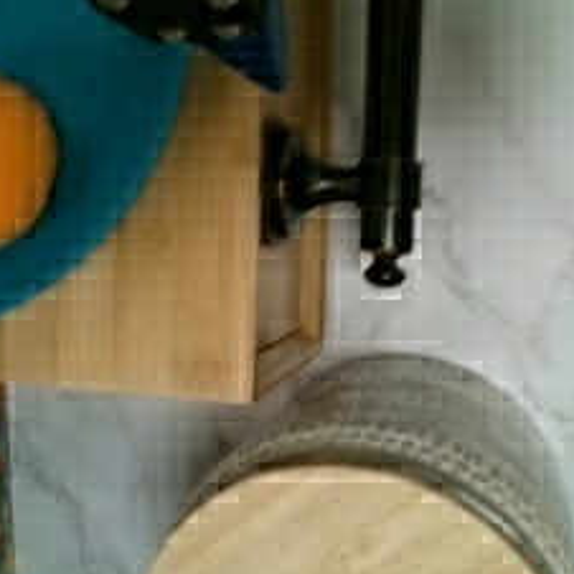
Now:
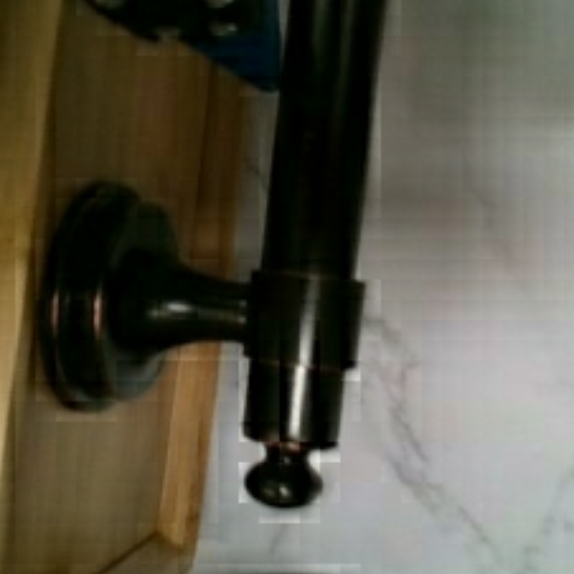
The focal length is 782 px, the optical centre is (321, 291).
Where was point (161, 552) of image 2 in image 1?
[304, 340]
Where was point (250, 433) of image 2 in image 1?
[364, 245]
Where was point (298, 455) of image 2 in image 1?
[393, 258]
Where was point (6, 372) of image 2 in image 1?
[253, 216]
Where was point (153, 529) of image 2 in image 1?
[298, 327]
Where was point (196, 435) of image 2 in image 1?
[319, 271]
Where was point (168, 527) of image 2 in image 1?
[307, 326]
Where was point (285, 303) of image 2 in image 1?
[380, 175]
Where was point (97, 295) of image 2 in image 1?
[280, 180]
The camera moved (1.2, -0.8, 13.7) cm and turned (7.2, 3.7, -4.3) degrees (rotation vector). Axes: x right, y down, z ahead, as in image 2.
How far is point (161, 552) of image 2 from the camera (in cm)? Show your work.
Same point in image 1: (304, 340)
Lens distortion: small
Corrected for the turn = (304, 340) rotated by (-7.2, -3.7, 4.3) degrees = (245, 437)
Shift in y = 437 - 552 = -115 px
Pixels from centre = 437 - 291 = 146 px
Depth = (focal length * move down - pixels from centre * move ahead) / shift = (782 * (-0.8) - 146 * 13.7) / (-115) = (-625.6 - 2000.2) / (-115) = -2625.8 / (-115) = 22.8 cm
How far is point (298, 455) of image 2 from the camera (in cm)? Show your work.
Same point in image 1: (393, 258)
Lens distortion: small
Corrected for the turn = (393, 258) rotated by (-7.2, -3.7, 4.3) degrees = (341, 360)
Shift in y = 360 - 455 = -95 px
Pixels from centre = 360 - 291 = 69 px
Depth = (focal length * move down - pixels from centre * move ahead) / shift = (782 * (-0.8) - 69 * 13.7) / (-95) = (-625.6 - 945.3) / (-95) = -1570.9 / (-95) = 16.5 cm
